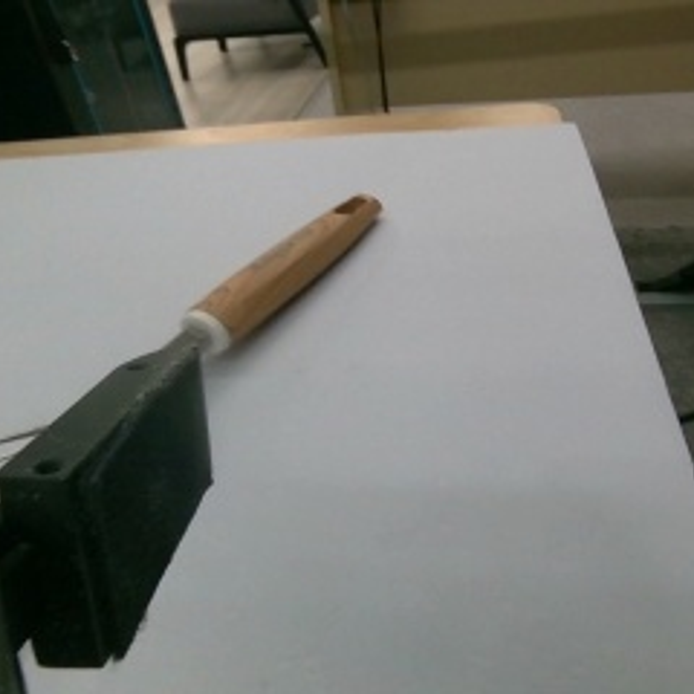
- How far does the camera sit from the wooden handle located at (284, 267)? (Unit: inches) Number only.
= 9.7
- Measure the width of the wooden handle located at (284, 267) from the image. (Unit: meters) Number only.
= 0.021
